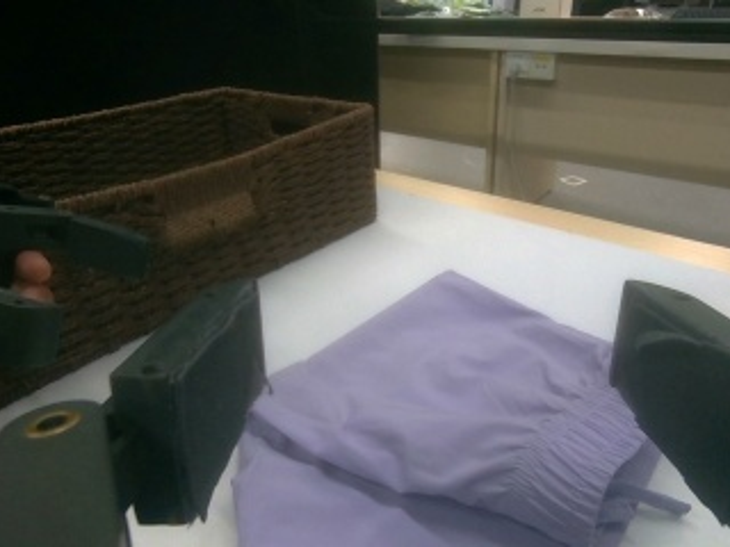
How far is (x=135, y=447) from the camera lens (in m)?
0.069

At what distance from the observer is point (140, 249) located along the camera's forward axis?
0.263 m

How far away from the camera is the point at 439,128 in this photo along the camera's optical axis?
194.1cm

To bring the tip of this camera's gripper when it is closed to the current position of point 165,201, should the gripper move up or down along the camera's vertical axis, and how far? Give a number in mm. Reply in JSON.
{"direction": "up", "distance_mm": 58}

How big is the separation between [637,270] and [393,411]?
0.282m

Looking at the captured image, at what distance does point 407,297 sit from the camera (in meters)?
0.381

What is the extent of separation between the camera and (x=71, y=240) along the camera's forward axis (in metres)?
0.254

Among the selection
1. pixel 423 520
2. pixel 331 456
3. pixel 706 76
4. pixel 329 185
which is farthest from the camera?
pixel 706 76

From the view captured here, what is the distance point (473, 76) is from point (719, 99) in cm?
76.9

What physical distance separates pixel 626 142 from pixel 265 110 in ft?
4.425

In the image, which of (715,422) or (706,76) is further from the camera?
(706,76)

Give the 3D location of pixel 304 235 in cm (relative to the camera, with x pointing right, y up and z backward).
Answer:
(-5.6, 3.6, -47.5)

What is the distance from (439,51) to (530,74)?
1.168 ft

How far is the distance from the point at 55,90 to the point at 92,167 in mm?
563

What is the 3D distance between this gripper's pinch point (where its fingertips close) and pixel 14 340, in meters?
0.137

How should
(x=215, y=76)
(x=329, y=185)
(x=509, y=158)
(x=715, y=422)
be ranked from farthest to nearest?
(x=509, y=158)
(x=215, y=76)
(x=329, y=185)
(x=715, y=422)

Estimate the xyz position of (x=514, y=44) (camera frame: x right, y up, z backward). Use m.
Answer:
(0.483, 0.740, -1.570)

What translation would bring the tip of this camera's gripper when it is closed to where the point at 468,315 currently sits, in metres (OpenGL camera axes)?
(0.060, -0.024, -0.244)

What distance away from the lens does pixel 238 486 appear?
0.780 feet

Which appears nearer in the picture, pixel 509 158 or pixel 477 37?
pixel 477 37

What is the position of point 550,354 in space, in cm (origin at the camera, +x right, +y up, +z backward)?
(11.6, -5.1, -30.4)

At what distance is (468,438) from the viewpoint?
0.230m

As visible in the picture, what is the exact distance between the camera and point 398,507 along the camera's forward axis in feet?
0.778

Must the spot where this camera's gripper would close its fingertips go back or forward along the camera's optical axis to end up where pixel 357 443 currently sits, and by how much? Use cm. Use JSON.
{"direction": "forward", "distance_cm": 14.1}

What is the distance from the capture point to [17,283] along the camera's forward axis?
0.834 ft

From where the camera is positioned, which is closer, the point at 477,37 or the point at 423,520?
the point at 423,520

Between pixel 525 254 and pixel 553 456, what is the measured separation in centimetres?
28.1
